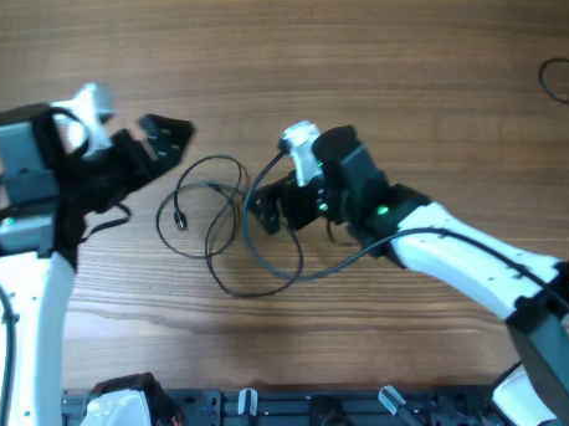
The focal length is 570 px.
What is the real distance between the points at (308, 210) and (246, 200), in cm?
9.8
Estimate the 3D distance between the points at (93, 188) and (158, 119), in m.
0.106
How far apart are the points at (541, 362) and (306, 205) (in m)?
0.373
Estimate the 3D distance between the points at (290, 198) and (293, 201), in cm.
0.9
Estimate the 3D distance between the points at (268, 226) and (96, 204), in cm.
22.8
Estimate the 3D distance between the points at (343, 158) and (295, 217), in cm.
14.9
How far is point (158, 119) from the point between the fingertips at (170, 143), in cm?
9.1
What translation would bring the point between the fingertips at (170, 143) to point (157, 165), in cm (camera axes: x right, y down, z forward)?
0.4, 3.4, -8.7
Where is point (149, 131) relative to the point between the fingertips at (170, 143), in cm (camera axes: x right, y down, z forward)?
-0.2, -0.4, -9.6
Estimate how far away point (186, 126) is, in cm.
68.9
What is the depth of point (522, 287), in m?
0.465
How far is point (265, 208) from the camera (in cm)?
73.8
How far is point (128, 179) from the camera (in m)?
0.642
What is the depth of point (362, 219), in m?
0.663
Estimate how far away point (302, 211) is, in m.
0.753
